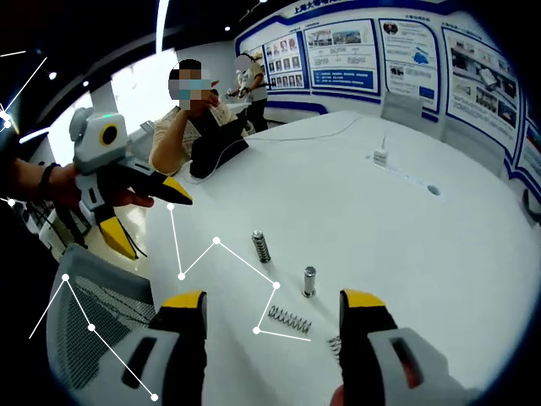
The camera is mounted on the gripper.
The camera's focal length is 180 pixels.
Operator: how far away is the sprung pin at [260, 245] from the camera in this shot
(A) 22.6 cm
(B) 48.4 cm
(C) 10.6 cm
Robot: A
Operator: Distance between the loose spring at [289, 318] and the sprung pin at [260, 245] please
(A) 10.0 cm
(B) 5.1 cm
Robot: A
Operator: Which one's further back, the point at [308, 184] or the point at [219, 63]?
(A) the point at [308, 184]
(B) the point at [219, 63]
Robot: B
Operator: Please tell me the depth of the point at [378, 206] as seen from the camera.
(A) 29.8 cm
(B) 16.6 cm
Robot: A
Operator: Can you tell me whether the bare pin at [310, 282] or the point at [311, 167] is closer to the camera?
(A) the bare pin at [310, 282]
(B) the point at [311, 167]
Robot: A
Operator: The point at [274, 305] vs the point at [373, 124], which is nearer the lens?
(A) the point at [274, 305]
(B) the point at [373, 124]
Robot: A
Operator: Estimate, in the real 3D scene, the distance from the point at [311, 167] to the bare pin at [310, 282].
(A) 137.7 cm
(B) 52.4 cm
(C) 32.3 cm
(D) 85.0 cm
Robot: C
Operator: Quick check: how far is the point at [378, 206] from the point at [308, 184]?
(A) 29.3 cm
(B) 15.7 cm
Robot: B
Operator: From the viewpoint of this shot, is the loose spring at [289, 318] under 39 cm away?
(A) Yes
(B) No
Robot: A
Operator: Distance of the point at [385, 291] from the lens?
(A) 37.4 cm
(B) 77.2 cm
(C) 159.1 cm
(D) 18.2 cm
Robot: D
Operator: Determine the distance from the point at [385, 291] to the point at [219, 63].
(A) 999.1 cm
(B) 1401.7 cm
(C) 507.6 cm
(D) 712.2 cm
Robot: C
